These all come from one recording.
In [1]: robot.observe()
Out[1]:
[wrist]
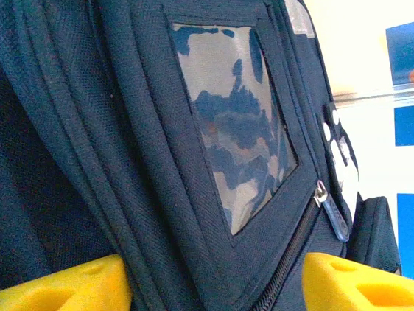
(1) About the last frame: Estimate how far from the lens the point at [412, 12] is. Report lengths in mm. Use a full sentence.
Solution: The distance from the camera to the point at [412, 12] is 440 millimetres.
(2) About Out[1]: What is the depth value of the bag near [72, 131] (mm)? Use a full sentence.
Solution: The range from the camera to the bag near [72, 131] is 79 millimetres.
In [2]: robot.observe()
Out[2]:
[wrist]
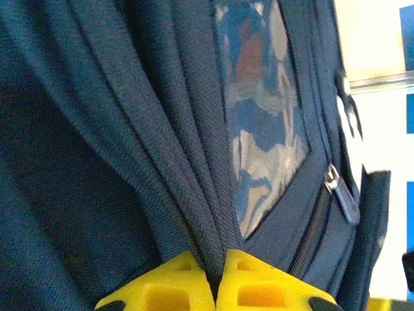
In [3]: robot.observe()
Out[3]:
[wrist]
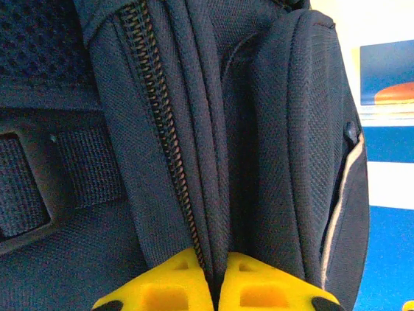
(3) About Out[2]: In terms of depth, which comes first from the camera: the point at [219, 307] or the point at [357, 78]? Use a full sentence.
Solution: Of the point at [219, 307] and the point at [357, 78], the one in front from the camera's view is the point at [219, 307].
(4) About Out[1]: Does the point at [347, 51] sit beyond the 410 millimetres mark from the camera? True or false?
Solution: True
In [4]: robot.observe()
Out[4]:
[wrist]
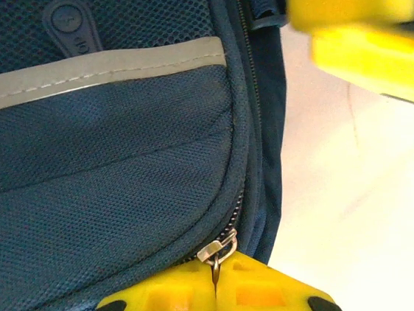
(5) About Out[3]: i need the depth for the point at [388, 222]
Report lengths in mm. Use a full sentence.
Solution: In camera coordinates, the point at [388, 222] has a depth of 681 millimetres.
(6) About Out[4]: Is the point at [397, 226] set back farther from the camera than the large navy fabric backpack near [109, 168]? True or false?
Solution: True
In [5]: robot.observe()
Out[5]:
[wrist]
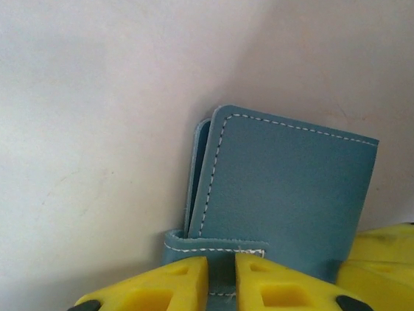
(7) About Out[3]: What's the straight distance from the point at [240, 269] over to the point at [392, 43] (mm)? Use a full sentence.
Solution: A string stretched from the point at [240, 269] to the point at [392, 43] would measure 596 millimetres.
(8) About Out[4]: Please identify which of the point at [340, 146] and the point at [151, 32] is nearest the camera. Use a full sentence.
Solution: Comparing how far the point at [340, 146] and the point at [151, 32] are from the camera, the nearer is the point at [151, 32].
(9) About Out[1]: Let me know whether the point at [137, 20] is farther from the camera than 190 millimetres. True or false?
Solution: False
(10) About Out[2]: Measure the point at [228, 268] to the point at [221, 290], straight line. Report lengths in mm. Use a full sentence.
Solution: The distance from the point at [228, 268] to the point at [221, 290] is 11 millimetres.
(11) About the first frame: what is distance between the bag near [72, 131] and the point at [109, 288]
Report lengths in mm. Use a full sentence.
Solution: In the real scene, the bag near [72, 131] and the point at [109, 288] are separated by 43 millimetres, point to point.
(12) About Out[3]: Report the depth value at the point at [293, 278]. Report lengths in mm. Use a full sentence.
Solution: The camera sees the point at [293, 278] at a depth of 71 millimetres.
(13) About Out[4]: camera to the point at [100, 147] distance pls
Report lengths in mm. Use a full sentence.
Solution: Relative to the camera, the point at [100, 147] sits at a depth of 84 millimetres.
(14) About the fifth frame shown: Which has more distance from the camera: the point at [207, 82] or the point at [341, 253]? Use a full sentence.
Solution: When the point at [341, 253] and the point at [207, 82] are compared by camera distance, the farther is the point at [341, 253].
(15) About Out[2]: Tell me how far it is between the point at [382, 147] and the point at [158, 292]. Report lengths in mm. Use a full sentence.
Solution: The Euclidean distance from the point at [382, 147] to the point at [158, 292] measures 773 millimetres.
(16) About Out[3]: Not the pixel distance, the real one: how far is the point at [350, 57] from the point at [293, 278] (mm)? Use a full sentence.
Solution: Between the point at [350, 57] and the point at [293, 278], the distance is 612 millimetres.
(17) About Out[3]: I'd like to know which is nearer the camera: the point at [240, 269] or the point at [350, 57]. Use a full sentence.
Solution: Checking the point at [240, 269] against the point at [350, 57], the one with less depth is the point at [240, 269].
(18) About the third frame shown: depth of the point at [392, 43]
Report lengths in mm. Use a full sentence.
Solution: The point at [392, 43] has a depth from the camera of 518 millimetres.
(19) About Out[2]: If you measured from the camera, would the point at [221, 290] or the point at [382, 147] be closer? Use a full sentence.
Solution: Of the point at [382, 147] and the point at [221, 290], the one nearer the lens is the point at [221, 290].
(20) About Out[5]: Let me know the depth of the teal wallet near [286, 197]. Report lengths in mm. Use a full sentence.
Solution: From the lens, the teal wallet near [286, 197] is about 93 millimetres away.
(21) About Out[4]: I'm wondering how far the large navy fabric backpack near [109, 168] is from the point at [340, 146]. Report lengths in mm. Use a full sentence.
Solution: Measured in 3D, the distance from the point at [340, 146] to the large navy fabric backpack near [109, 168] is 205 millimetres.
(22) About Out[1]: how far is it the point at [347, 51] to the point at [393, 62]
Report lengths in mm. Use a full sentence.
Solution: The 3D distance between the point at [347, 51] and the point at [393, 62] comes to 107 millimetres.
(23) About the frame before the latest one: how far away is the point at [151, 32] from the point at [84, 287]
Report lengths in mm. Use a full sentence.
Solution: The distance from the point at [84, 287] to the point at [151, 32] is 77 millimetres.
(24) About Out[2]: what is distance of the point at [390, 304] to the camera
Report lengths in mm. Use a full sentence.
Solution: The image puts the point at [390, 304] at a depth of 219 millimetres.
